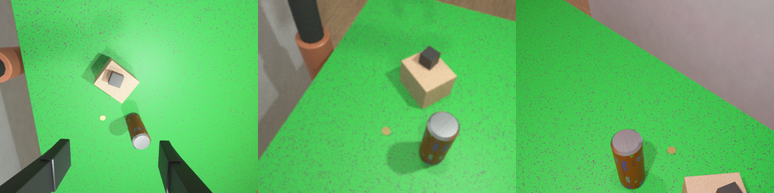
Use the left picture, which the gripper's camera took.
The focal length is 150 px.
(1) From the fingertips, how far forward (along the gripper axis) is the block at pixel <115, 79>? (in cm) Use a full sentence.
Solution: Along the gripper's pointing direction, the block at pixel <115, 79> lies ahead of the fingertips by 26.7 centimeters.
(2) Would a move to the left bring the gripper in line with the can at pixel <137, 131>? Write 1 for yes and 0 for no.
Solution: 0
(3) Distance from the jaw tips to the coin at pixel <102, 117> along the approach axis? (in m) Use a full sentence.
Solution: In the gripper's forward direction, the gap from the tips to the coin at pixel <102, 117> measures 0.386 meters.
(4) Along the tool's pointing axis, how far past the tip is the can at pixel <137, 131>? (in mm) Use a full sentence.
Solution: The approach depth from the fingertips to the can at pixel <137, 131> is about 286 millimeters.
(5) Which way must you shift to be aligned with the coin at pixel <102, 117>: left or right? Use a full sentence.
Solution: To grasp the coin at pixel <102, 117>, the jaws have to slide left.
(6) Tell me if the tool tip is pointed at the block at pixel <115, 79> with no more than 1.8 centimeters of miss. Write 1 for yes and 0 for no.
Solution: 0
